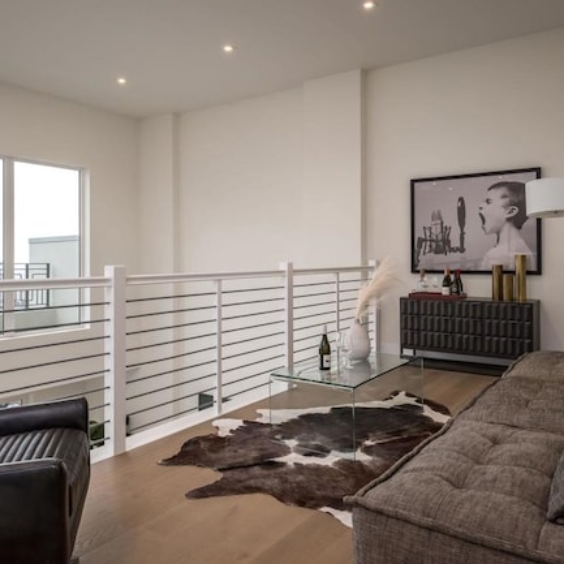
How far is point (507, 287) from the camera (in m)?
4.824
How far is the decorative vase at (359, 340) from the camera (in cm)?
349.4
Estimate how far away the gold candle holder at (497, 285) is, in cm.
482.0
